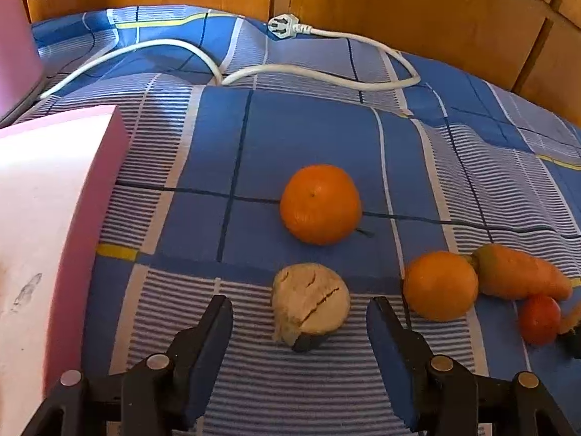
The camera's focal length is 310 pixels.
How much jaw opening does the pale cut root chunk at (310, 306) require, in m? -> 0.031 m
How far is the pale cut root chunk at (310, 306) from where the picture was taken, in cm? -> 11.2 cm
